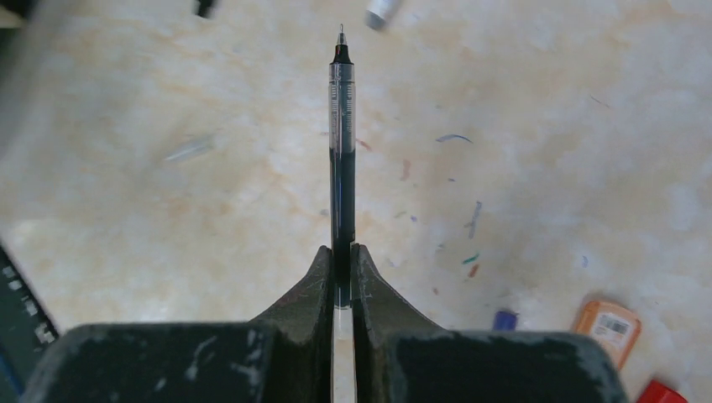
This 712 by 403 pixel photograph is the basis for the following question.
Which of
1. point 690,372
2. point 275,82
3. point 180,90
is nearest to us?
point 690,372

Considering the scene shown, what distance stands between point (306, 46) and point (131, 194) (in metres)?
0.201

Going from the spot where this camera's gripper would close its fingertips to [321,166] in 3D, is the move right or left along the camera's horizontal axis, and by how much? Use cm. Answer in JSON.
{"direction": "left", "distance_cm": 2.1}

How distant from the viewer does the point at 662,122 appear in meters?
0.202

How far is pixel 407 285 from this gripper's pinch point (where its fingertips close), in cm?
10.6

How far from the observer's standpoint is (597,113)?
212 millimetres

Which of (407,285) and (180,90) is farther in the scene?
(180,90)

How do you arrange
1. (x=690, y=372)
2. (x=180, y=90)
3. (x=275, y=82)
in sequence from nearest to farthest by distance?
(x=690, y=372) < (x=275, y=82) < (x=180, y=90)

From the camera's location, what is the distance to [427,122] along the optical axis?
0.242 m

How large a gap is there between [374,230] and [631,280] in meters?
0.154

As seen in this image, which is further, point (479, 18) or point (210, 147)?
point (210, 147)

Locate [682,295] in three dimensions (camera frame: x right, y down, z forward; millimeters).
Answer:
(179, 50, 197)

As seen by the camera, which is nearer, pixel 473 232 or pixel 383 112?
pixel 473 232

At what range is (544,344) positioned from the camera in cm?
3.4

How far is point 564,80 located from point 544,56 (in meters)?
0.019

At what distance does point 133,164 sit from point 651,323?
1.295 feet

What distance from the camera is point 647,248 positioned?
0.663 ft

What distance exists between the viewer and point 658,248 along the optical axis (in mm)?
201

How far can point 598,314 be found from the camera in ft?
0.646

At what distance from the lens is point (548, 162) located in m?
0.219

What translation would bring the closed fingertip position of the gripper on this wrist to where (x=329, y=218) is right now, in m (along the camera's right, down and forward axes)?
(-0.015, -0.010, 0.112)

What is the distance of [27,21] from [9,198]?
0.597 ft

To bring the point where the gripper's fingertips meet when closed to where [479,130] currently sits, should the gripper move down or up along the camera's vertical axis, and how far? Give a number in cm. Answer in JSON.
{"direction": "up", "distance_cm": 6.8}

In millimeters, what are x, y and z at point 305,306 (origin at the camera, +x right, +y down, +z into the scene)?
(-12, 24, 85)

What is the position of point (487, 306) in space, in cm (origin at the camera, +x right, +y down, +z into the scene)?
(8.2, 6.4, 22.6)

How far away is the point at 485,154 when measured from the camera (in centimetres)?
23.1

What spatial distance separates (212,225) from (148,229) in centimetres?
6.7
